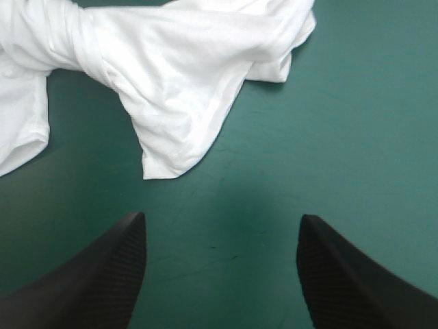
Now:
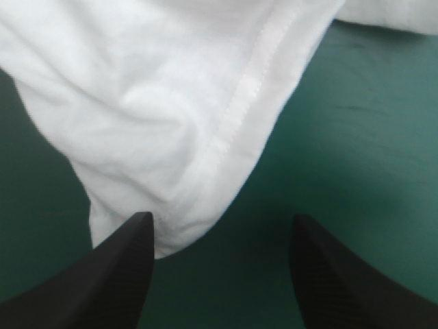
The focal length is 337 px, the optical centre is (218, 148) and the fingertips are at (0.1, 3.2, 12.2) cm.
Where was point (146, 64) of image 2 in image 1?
[175, 91]
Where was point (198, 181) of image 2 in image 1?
[194, 138]
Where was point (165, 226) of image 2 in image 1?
[180, 155]
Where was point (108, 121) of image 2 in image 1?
[157, 112]
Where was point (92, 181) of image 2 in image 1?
[146, 139]
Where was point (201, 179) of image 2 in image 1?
[195, 137]
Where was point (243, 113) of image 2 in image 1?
[212, 113]
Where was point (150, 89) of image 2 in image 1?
[175, 100]
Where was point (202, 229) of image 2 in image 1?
[195, 160]
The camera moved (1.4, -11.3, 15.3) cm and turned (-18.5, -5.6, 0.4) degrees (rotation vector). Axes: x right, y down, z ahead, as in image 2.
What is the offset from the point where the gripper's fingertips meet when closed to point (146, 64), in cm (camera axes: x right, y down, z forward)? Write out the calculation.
Same point in image 1: (175, 91)
Lens distortion: small
Corrected for the turn = (175, 91) rotated by (18.5, 5.6, -0.4) degrees = (205, -31)
Disparity in y = -31 - 64 = -95 px
Pixels from centre = -31 - 148 = -179 px
Depth = (focal length * move down - pixels from centre * move ahead) / disparity = (337 * (-11.3) - (-179) * 15.3) / (-95) = (-3808.1 - (-2738.7)) / (-95) = -1069.4 / (-95) = 11.3 cm
Right of the camera = (x - centre x) * depth / focal length = (146 - 218) * 11.3 / 337 = -2.4 cm
Down from the camera = (y - centre y) * depth / focal length = (64 - 148) * 11.3 / 337 = -2.8 cm
From the fingertips = (right, down, depth) - fingertips = (-2.4, -2.8, 11.3) - (0.1, 3.2, 12.2) = (-2.5, -6.0, -0.9) cm
Would closing now pinch that exact spot? no
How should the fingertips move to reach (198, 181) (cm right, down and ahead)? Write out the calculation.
Same point in image 1: (194, 138)
Lens distortion: small
Corrected for the turn = (194, 138) rotated by (18.5, 5.6, -0.4) degrees = (226, 24)
Disparity in y = 24 - 181 = -157 px
Pixels from centre = 24 - 148 = -124 px
Depth = (focal length * move down - pixels from centre * move ahead) / disparity = (337 * (-11.3) - (-124) * 15.3) / (-157) = (-3808.1 - (-1897.2)) / (-157) = -1910.9 / (-157) = 12.2 cm
Right of the camera = (x - centre x) * depth / focal length = (198 - 218) * 12.2 / 337 = -0.7 cm
Down from the camera = (y - centre y) * depth / focal length = (181 - 148) * 12.2 / 337 = 1.2 cm
From the fingertips = (right, down, depth) - fingertips = (-0.7, 1.2, 12.2) - (0.1, 3.2, 12.2) = (-0.8, -2.0, 0.0) cm
Would closing now pinch that exact spot? no
